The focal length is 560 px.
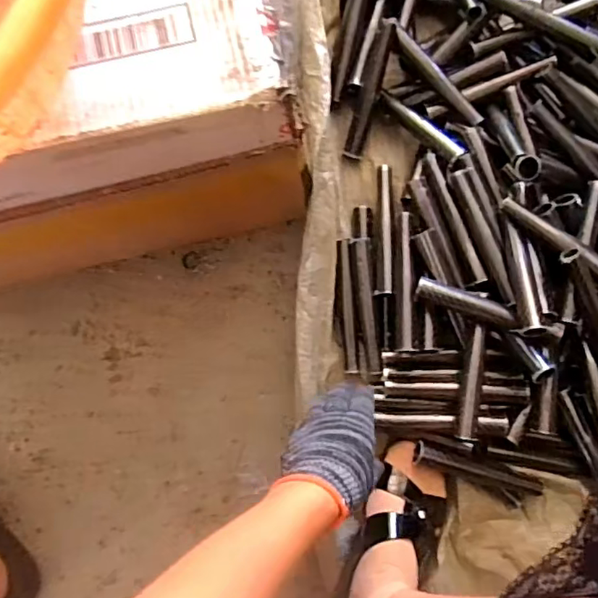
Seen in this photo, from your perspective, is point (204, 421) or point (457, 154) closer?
point (457, 154)

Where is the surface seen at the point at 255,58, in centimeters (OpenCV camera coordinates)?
(-2.8, -15.9, 36.9)

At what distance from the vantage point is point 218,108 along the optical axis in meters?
0.369

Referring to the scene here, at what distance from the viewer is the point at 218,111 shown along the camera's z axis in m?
0.371

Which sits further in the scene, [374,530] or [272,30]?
[374,530]

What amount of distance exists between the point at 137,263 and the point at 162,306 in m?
0.059

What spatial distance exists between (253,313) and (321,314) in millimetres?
94

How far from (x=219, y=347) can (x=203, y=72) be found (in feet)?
1.151

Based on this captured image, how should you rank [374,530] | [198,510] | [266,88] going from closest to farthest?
[266,88]
[374,530]
[198,510]

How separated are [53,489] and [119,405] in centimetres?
11.7

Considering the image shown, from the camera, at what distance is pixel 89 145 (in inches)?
14.97

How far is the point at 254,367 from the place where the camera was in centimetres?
64.6

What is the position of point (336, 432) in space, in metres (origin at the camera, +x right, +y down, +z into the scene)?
(0.033, 0.115, 0.479)

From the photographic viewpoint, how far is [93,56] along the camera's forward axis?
37.7cm

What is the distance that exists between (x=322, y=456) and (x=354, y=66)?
43.6cm

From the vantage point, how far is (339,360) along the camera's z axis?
0.622 meters

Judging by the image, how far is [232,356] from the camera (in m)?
0.650

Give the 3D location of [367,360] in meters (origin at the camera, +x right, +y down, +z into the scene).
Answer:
(0.076, 0.068, 0.610)

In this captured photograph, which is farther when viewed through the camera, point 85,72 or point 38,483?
point 38,483

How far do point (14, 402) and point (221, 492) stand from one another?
0.256 metres

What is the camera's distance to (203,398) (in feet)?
2.124

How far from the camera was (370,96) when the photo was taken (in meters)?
0.618

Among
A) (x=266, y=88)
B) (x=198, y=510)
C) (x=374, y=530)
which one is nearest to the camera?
(x=266, y=88)
